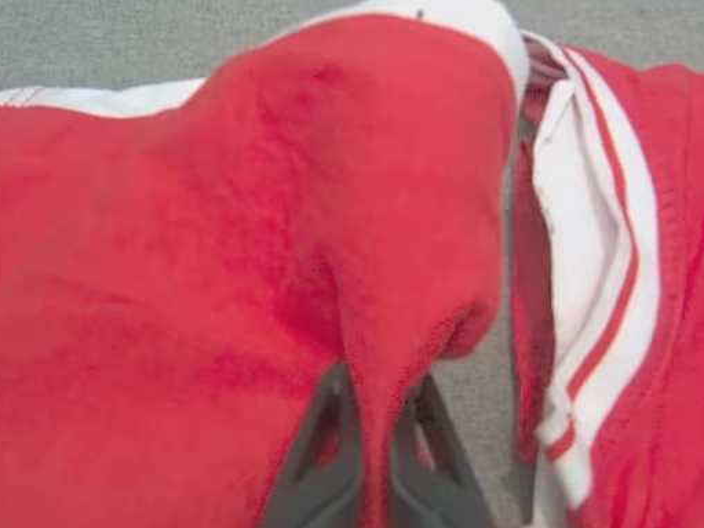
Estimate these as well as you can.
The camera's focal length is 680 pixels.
Tell me the distance from the viewpoint to the point at column 36, row 33.
Around 10.3 inches
Check: the point at column 543, row 196 nearer than 10 inches to camera?
Yep
Depth of the point at column 670, row 411 from the viewer?
Around 5.9 inches
Depth reading at the point at column 498, row 417?
Around 6.8 inches
So how far away from us is the point at column 510, row 361 in this picture?
Around 7.2 inches
